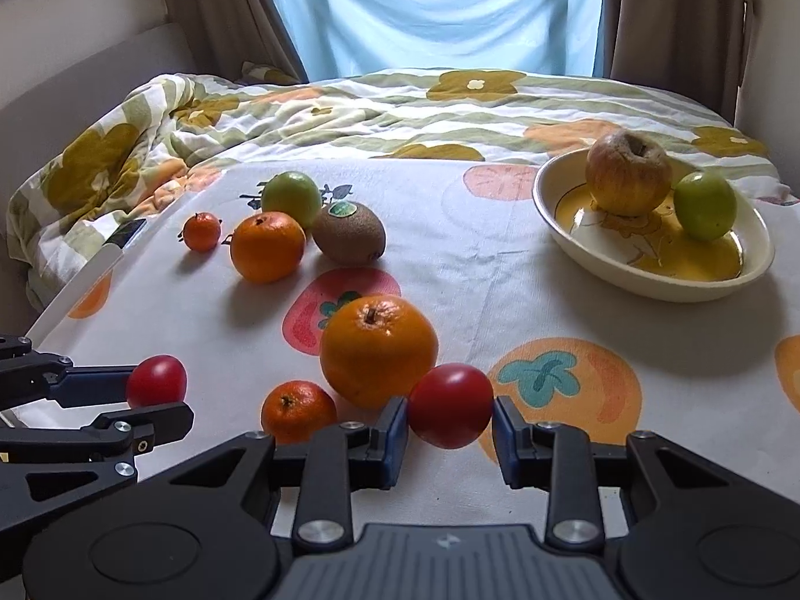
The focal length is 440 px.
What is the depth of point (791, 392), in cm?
20.5
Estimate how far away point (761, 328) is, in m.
0.24
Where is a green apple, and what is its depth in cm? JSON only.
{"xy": [703, 196], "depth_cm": 28.2}
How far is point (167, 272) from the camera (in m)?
0.33
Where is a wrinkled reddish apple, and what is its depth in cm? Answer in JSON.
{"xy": [629, 172], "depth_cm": 29.0}
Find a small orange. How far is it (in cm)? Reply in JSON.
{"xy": [377, 343], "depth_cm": 20.2}
